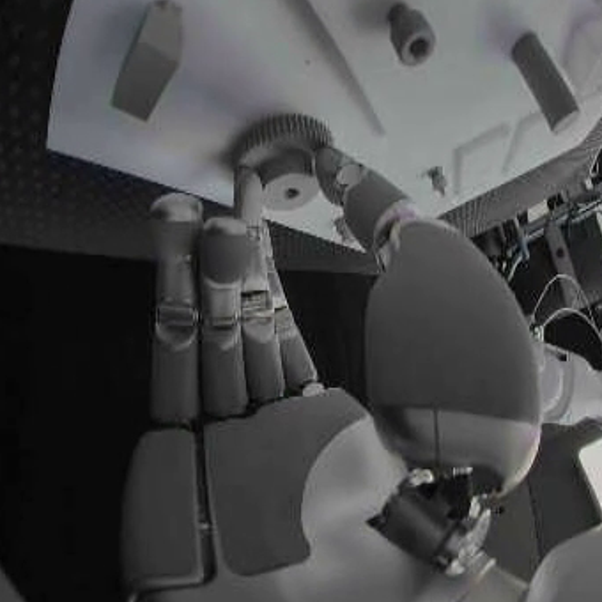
**Question:** 5.5 cm — is the gear at (280, 160) closer than that to the camera? Yes or no?
**Answer:** no

**Question:** How far from the camera would you say the surface at (293, 82) is?
**Answer:** 8.3 cm

**Question:** How far back from the surface at (406, 82) is the surface at (273, 172) along the optical axis?
**Answer:** 4.0 cm

**Question:** Where along the depth axis is the surface at (365, 151), counting from the camera?
**Answer:** 13.9 cm

